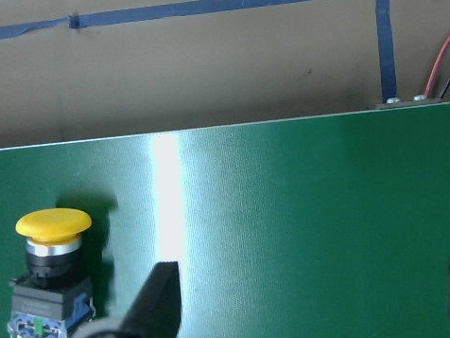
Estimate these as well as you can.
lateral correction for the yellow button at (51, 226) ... left
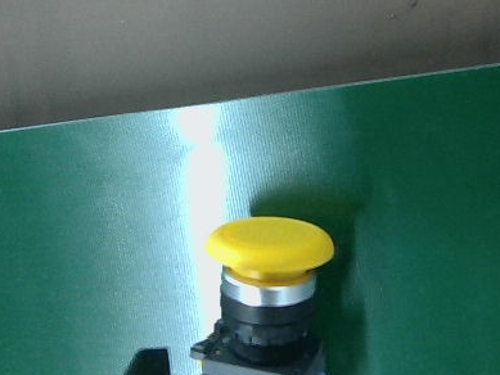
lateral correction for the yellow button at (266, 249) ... left
